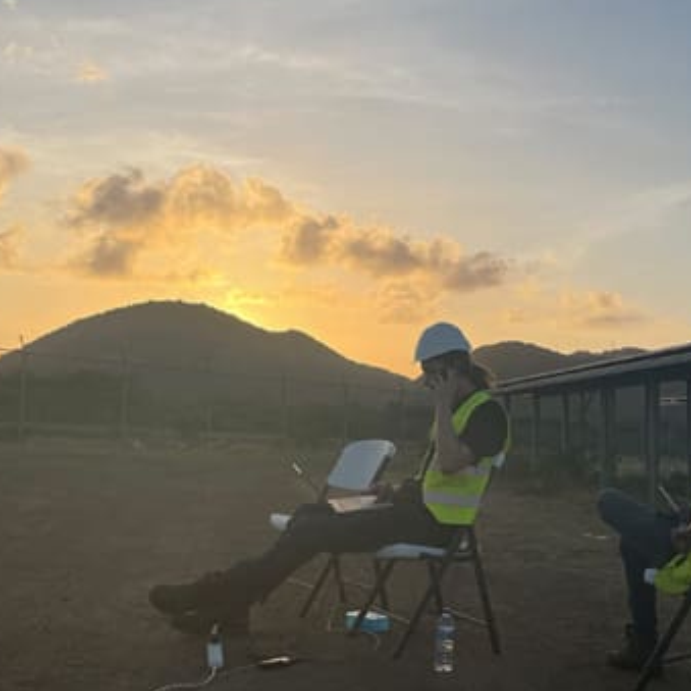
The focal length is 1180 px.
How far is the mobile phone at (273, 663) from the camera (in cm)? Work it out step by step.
Opposite edges: (256, 664), (294, 660)
Physical size parallel to the image plane ≈ 18.8 cm
Size in the image = √((294 - 256)² + (664 - 660)²) = 38 px
Distance = focal length × physical size / size in the image = 1180 × 18.8 / 38 = 583.8 cm
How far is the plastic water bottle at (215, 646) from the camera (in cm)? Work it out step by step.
Opposite edges: (215, 626), (215, 672)
Physical size parallel to the image plane ≈ 22.3 cm
Size in the image = 672 - 626 = 46 px
Distance = focal length × physical size / size in the image = 1180 × 22.3 / 46 = 572.0 cm
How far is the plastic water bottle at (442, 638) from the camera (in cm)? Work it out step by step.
Opposite edges: (446, 610), (443, 673)
Physical size parallel to the image plane ≈ 32.5 cm
Size in the image = √((446 - 443)² + (673 - 610)²) = 63 px
Distance = focal length × physical size / size in the image = 1180 × 32.5 / 63 = 608.7 cm
